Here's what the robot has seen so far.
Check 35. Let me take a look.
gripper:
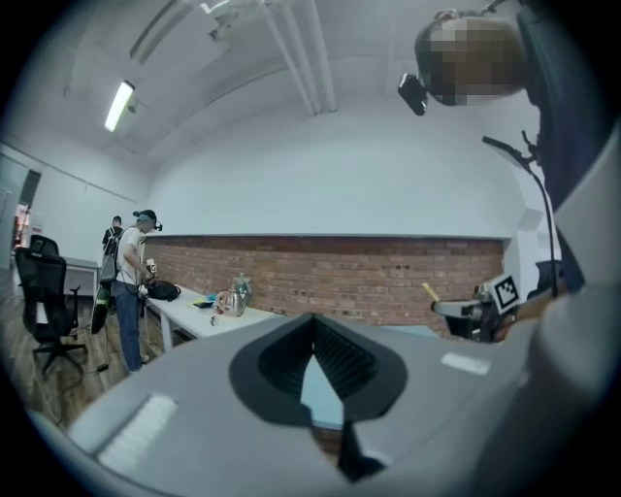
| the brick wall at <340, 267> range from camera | 42 inches. |
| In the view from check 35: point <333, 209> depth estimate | 40 inches. |
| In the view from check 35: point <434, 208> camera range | 33 inches. |
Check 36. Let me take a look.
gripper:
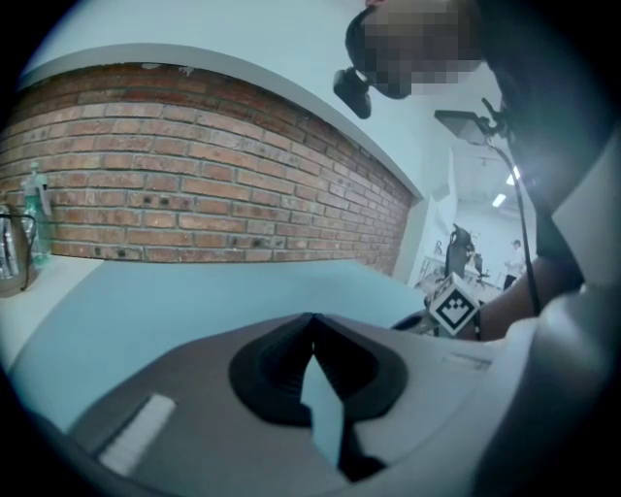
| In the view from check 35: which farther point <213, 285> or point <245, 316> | Point <213, 285>. |
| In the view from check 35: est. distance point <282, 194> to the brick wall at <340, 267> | 29 inches. |
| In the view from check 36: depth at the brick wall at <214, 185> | 16 inches. |
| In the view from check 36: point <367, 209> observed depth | 36 inches. |
